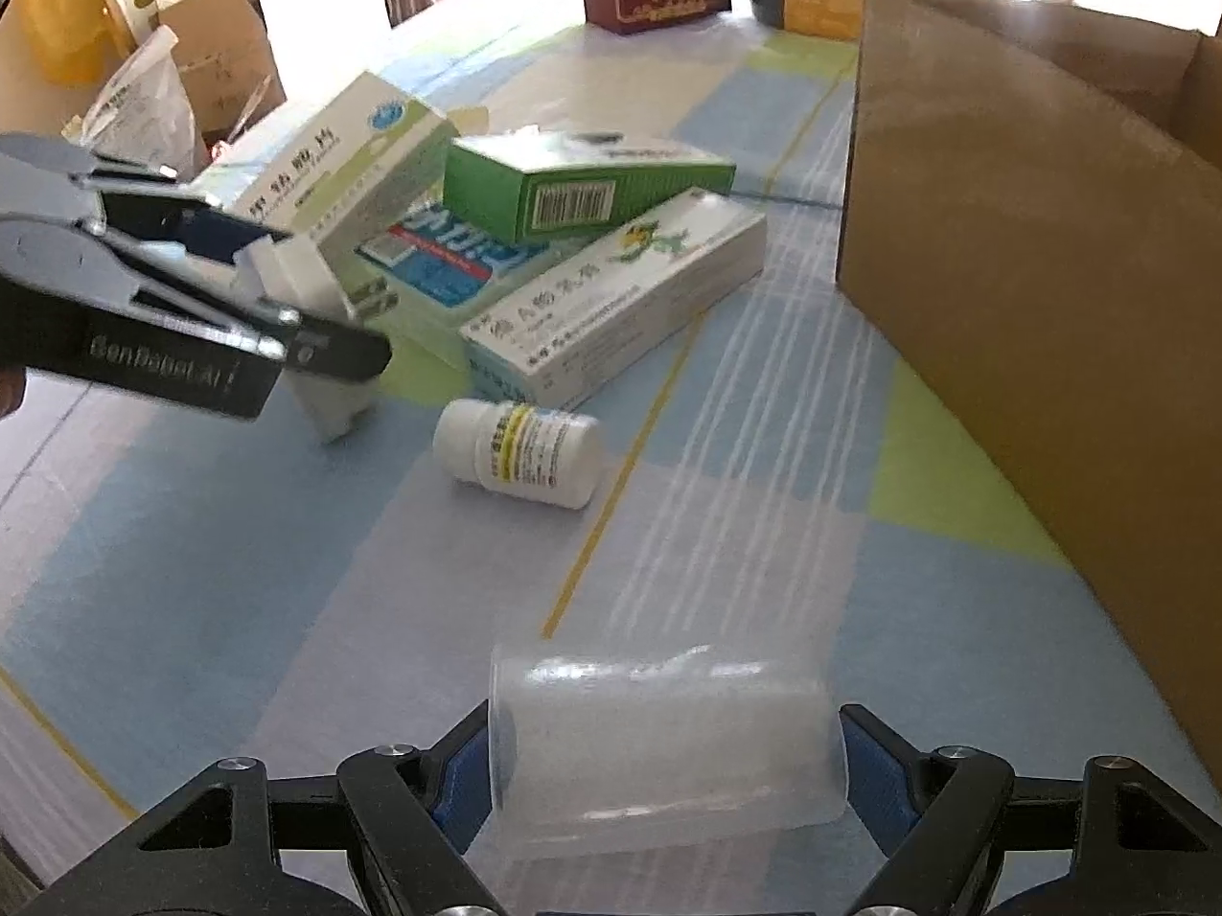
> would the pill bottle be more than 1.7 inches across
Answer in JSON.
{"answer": false}
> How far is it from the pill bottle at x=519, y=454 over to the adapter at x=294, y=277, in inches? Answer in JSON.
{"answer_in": 4}
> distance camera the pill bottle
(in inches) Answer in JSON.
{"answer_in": 8}
